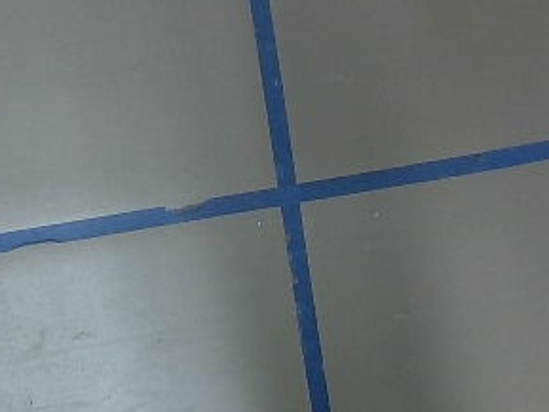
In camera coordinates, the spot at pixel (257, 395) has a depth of 46.8 centimeters.
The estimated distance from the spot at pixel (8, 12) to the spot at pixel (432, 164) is 22.6 centimeters.
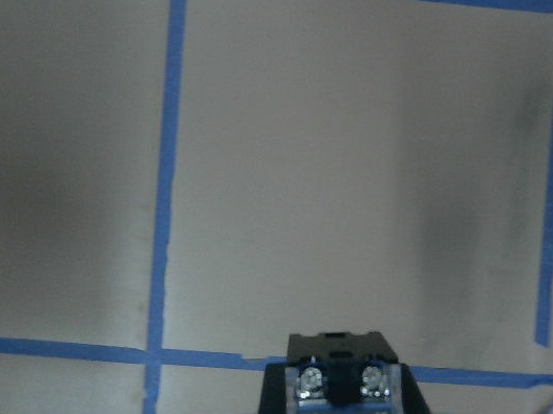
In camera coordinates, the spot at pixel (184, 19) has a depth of 30.1 centimeters.
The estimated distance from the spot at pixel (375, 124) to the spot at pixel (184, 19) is 13.2 centimeters.
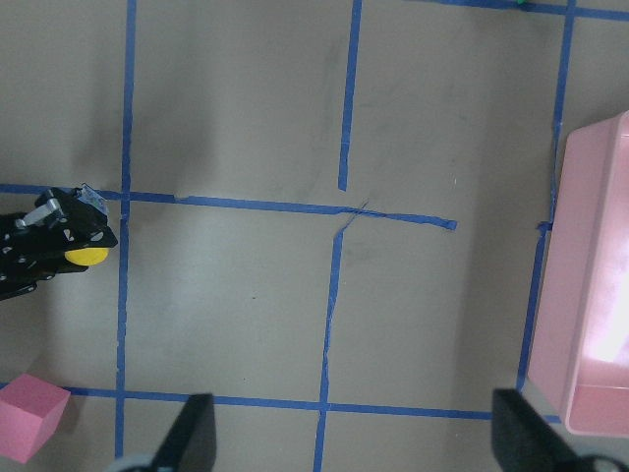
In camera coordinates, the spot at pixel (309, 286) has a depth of 53.5 centimeters.
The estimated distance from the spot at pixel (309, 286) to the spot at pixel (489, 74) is 31.4 centimeters.
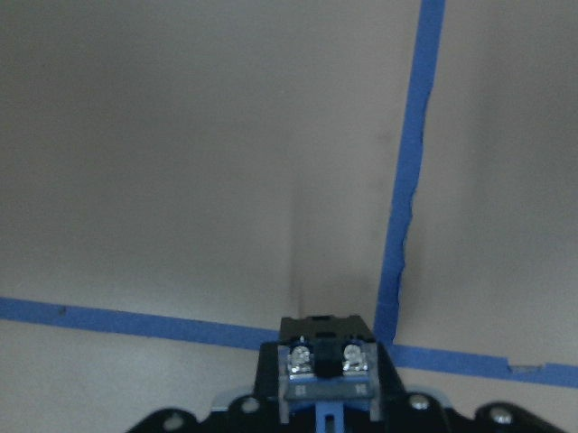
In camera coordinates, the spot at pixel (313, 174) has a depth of 17.7 centimeters.
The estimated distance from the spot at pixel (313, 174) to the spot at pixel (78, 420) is 15.2 centimeters.
